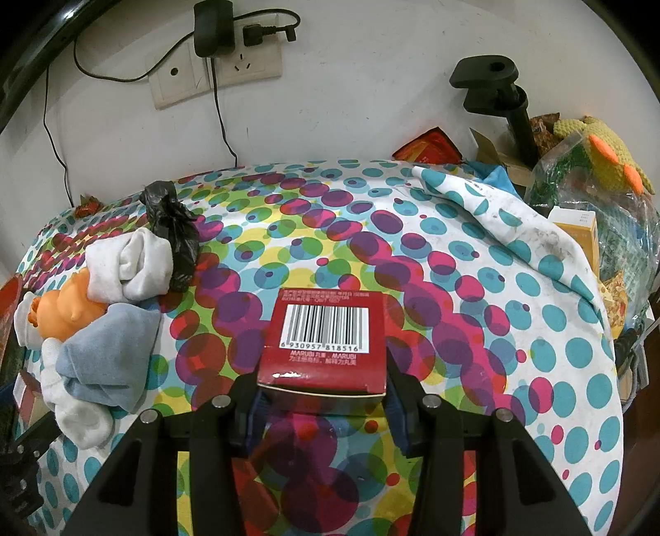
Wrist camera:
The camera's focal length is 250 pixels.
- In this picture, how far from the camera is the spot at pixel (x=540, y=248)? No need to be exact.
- 6 in
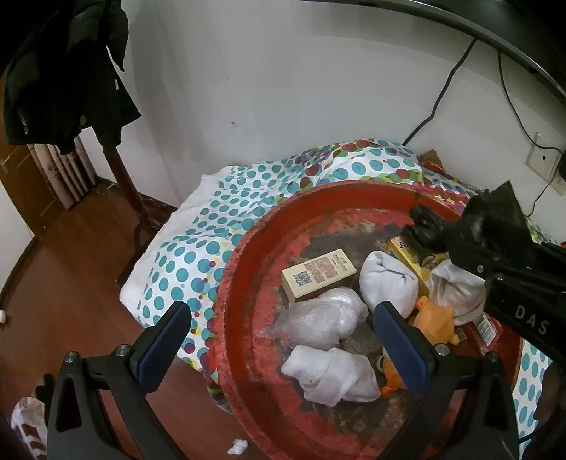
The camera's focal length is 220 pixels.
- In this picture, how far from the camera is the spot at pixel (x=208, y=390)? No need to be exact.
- 7 in
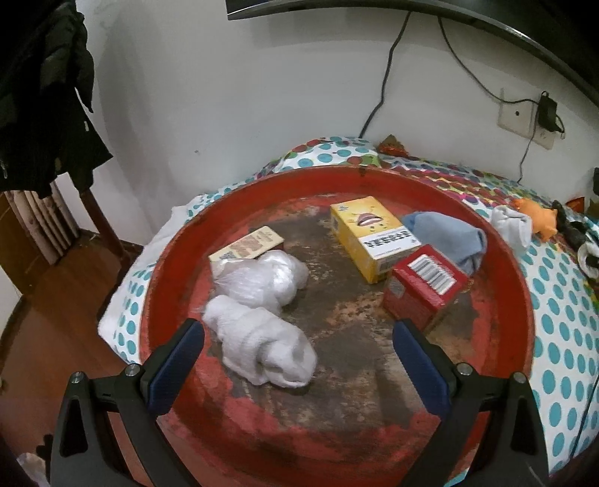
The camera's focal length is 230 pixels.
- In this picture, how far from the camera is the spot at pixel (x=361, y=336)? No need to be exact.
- 6 in
